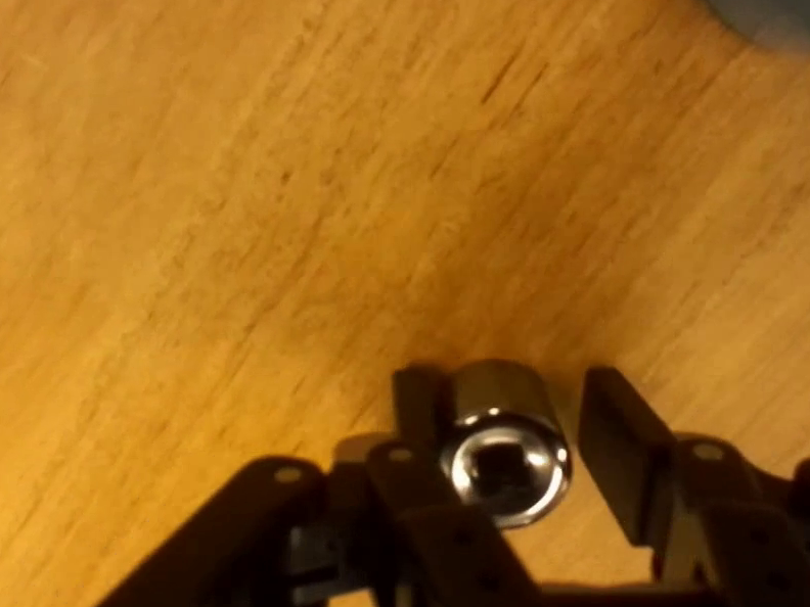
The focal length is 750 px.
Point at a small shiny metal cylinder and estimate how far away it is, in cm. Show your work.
Position in the image: (507, 465)
Edge pixels: (471, 363), (529, 523)
Size in the image = sqrt((529 - 471)^2 + (523 - 363)^2) = 170 px
Physical size: about 3.5 cm
Distance from the camera = focal length * physical size / size in the image = 750 * 3.5 / 170 = 15.4 cm
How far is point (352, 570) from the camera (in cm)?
12.0
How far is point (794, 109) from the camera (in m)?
0.146
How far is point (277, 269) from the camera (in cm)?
16.4
